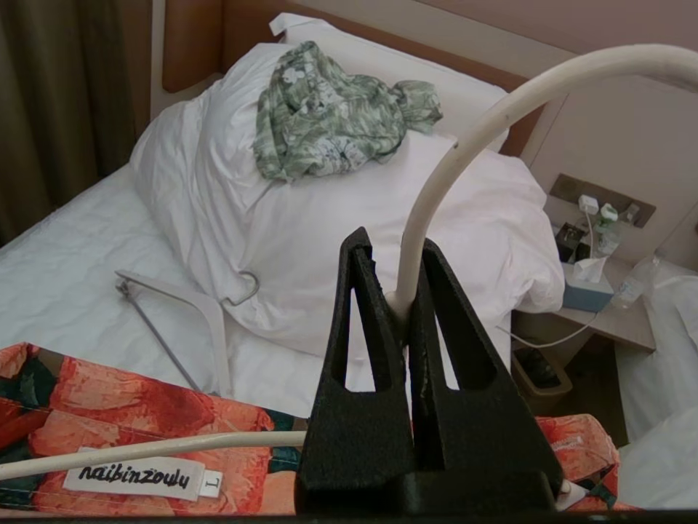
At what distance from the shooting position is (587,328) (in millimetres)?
1447

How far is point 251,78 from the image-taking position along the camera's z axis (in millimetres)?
1054

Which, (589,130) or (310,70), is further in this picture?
(589,130)

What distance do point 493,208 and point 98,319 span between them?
0.90m

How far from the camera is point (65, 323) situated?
94.7 centimetres

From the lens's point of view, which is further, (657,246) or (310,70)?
(657,246)

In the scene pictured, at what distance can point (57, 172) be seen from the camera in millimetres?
1791

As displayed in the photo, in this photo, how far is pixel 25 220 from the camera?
1.71 meters

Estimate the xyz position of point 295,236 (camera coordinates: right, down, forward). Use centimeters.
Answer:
(-10.9, -5.3, 96.4)

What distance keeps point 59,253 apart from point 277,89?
61.8 centimetres

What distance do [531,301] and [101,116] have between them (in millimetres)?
1753

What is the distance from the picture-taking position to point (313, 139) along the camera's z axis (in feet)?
3.11

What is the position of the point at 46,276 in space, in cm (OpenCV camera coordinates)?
(-65.3, 3.0, 101.6)

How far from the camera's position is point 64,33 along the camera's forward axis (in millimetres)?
1626

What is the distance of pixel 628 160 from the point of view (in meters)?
1.54

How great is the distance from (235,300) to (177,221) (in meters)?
0.25

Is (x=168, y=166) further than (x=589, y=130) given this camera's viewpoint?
No

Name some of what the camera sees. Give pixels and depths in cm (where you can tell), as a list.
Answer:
- hanger [544, 94]
- pale green-and-white garment [326, 109]: 98.2 cm
